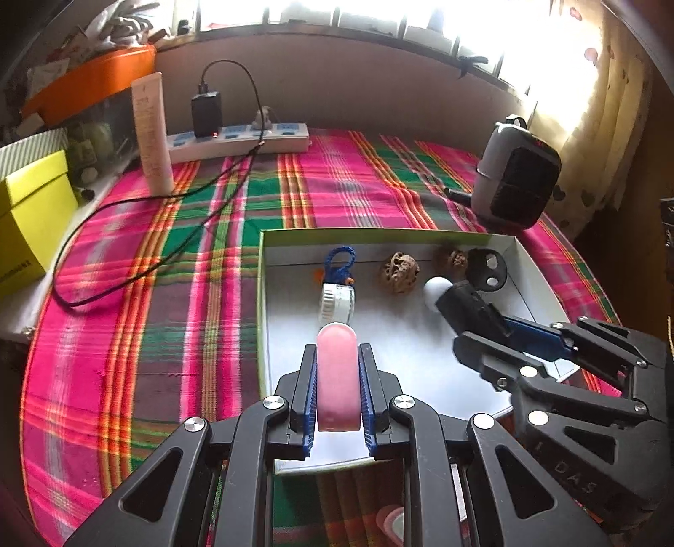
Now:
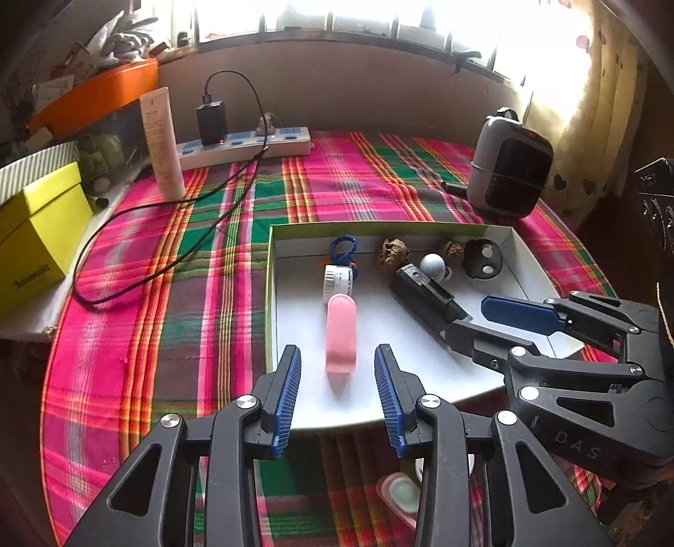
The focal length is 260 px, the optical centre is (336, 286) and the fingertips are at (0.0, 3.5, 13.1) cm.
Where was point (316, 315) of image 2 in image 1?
[310, 333]
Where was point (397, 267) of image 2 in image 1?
[404, 284]
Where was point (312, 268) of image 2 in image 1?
[306, 279]
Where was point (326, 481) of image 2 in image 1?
[323, 514]
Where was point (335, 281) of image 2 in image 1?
[335, 302]
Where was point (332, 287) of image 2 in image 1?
[331, 308]
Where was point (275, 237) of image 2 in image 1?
[266, 244]
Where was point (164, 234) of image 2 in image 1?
[148, 232]
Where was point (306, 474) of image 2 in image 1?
[303, 508]
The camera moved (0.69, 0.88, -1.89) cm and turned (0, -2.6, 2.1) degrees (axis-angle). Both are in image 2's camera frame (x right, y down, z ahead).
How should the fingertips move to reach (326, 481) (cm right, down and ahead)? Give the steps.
Same point in image 1: (323, 514)
Lens distortion: too large to triangulate
Depth by eye ≈ 11.7 cm
Right of the camera ≈ -0.6 cm
Down from the camera ≈ 11.1 cm
Offset = (right, down, depth) − fingertips = (-0.6, 11.1, 11.7) − (0.0, 3.5, 13.1) = (-0.6, 7.6, -1.4) cm
Between the fingers? no
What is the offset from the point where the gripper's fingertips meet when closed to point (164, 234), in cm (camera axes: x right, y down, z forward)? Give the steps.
Same point in image 1: (148, 232)
Lens distortion: too large to triangulate
Depth by eye ≈ 22.9 cm
Right of the camera ≈ -18.4 cm
Down from the camera ≈ -5.5 cm
Offset = (right, down, depth) − fingertips = (-18.4, -5.5, 22.9) − (0.0, 3.5, 13.1) = (-18.4, -9.0, 9.8) cm
Between the fingers? no
